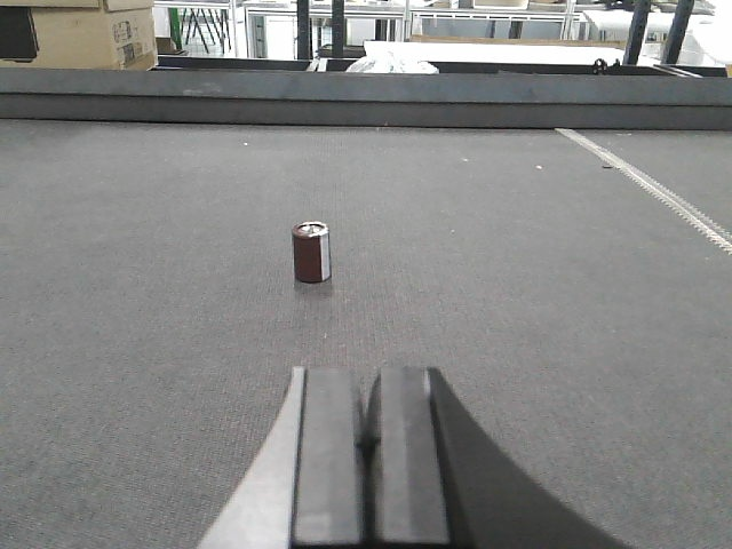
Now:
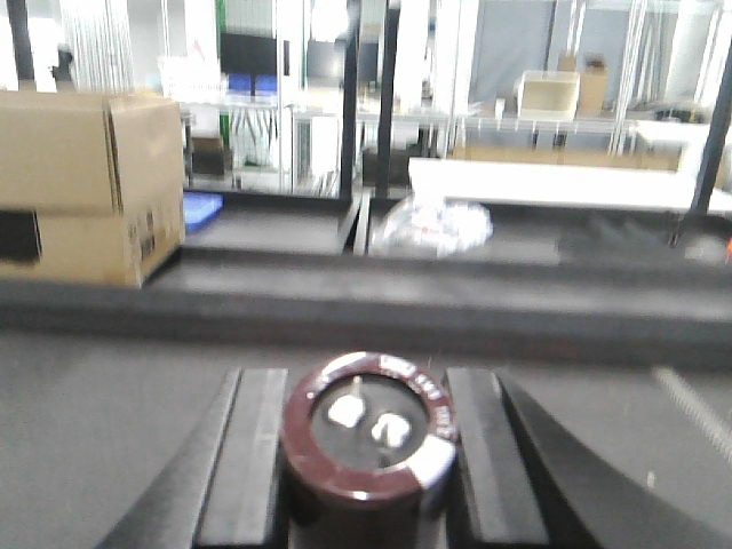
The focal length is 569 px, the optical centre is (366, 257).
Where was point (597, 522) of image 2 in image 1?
on the gripper
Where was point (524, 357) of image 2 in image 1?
[454, 124]
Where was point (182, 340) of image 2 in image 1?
[168, 123]
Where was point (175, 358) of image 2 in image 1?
[165, 135]
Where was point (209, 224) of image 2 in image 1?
hidden
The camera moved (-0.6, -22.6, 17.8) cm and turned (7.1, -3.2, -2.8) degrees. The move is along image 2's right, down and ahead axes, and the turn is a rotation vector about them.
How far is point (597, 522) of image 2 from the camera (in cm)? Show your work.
In image 1: it moves with the camera, so can't triangulate
Estimated depth ≈ 6.7 cm
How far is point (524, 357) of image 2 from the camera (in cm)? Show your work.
In image 1: (454, 124)
Lens distortion: small
Corrected for the turn = (454, 124) rotated by (-7.1, 3.2, 2.8) degrees = (489, 201)
Shift in y = 201 − 357 = -156 px
Pixels from centre = 201 − 257 = -56 px
Depth = (focal length × move down − pixels from centre × move ahead) / shift = (569 × (-22.6) − (-56) × 17.8) / (-156) = (-12859.4 − (-996.8)) / (-156) = -11862.6 / (-156) = 76.0 cm
